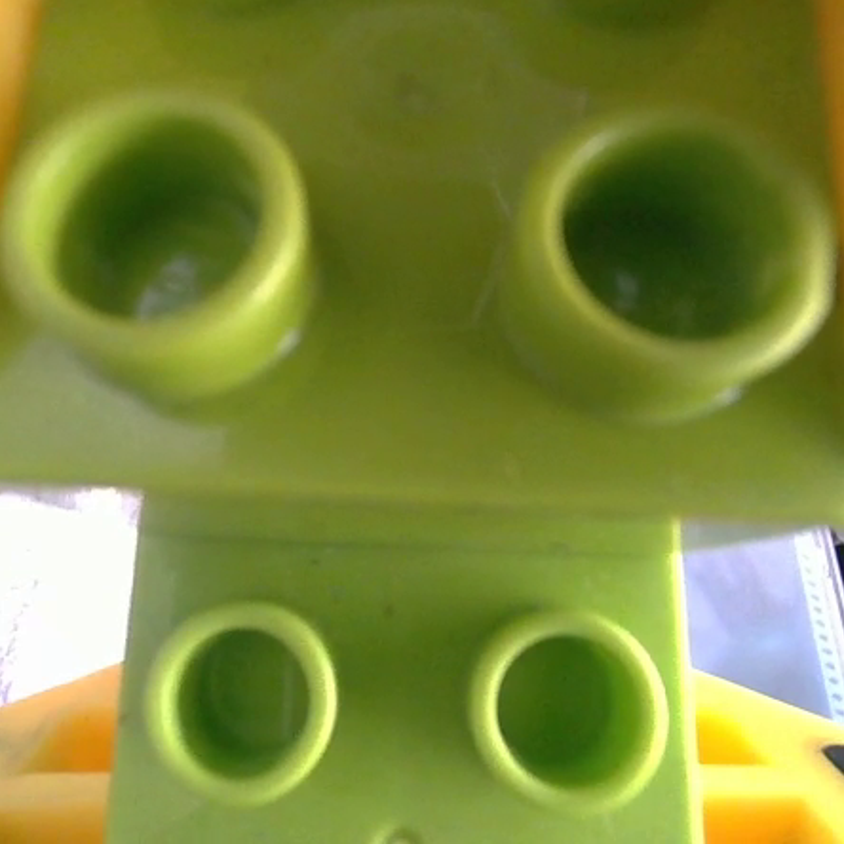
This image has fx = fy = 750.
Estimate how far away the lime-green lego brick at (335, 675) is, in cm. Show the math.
Actual span ≈ 3.9 cm
Edge pixels: (124, 671), (688, 684)
Apparent span = √((688 - 124)² + (684 - 671)²) = 564 px
Depth = focal length · actual span / apparent span = 750 · 3.9 / 564 = 5.2 cm
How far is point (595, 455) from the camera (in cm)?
3.9
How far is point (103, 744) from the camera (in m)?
0.063
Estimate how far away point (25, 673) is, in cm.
17.0
